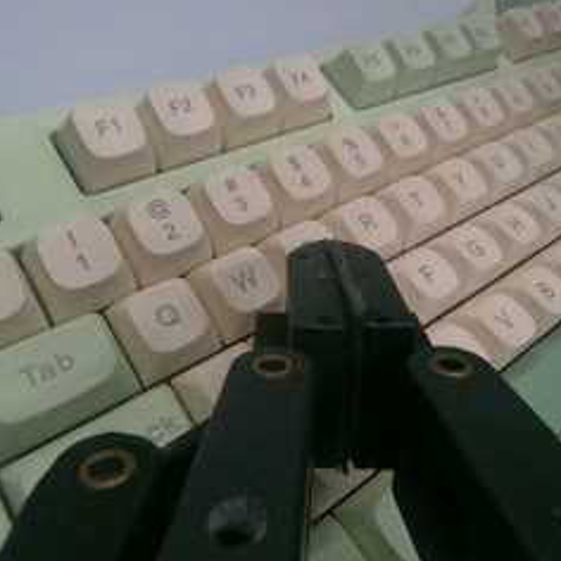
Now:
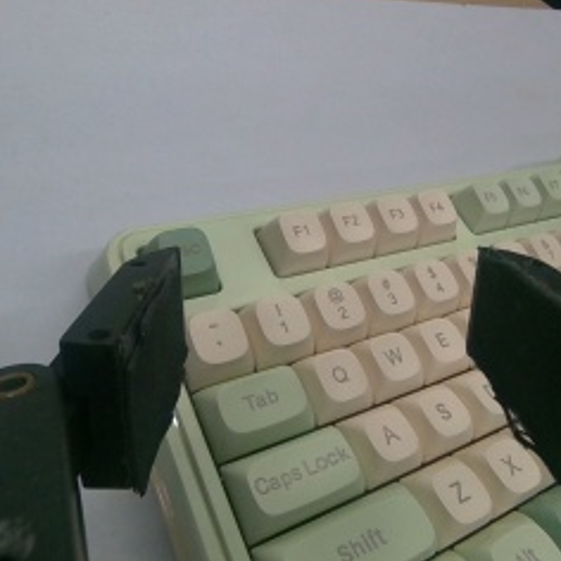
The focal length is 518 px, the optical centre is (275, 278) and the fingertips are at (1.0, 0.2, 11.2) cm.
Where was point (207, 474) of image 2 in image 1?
out of view
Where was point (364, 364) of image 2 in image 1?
[202, 296]
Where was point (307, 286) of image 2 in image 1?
[125, 201]
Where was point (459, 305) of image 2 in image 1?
[336, 201]
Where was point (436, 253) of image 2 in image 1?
[304, 138]
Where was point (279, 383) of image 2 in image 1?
[76, 342]
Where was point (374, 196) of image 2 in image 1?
[217, 70]
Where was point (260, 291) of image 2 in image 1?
[56, 217]
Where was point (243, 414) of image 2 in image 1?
[18, 395]
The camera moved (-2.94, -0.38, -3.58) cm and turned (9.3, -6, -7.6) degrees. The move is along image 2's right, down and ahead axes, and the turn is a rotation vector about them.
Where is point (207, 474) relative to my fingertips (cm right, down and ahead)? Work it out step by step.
Same point in image 1: out of view, so can't triangulate
Depth by eye ≈ 11.8 cm
Right of the camera = (x − centre x) × depth / focal length = (207 − 275) × 11.8 / 518 = -1.5 cm
Down from the camera = (y − centre y) × depth / focal length = (474 − 278) × 11.8 / 518 = 4.5 cm
From the fingertips = (right, down, depth) − fingertips = (-1.5, 4.5, 11.8) − (1.0, 0.2, 11.2) = (-2.5, 4.3, 0.6) cm
Would closing now pinch that exact spot? no
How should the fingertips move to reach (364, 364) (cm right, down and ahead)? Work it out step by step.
Same point in image 1: (202, 296)
Lens distortion: small
Corrected for the turn = (202, 296) rotated by (-9.3, 6, 7.6) degrees = (249, 374)
Disparity in x = 249 − 364 = -115 px
Pixels from centre = 249 − 275 = -26 px
Depth = (focal length × move right − pixels from centre × move ahead) / disparity = (518 × (-2.94) − (-26) × (-3.58)) / (-115) = (-1522.92 − 93.08) / (-115) = -1616 / (-115) = 14.1 cm
Right of the camera = (x − centre x) × depth / focal length = (364 − 275) × 14.1 / 518 = 2.4 cm
Down from the camera = (y − centre y) × depth / focal length = (364 − 278) × 14.1 / 518 = 2.3 cm
From the fingertips = (right, down, depth) − fingertips = (2.4, 2.3, 14.1) − (1.0, 0.2, 11.2) = (1.4, 2.1, 2.9) cm
Would closing now pinch that exact spot? no
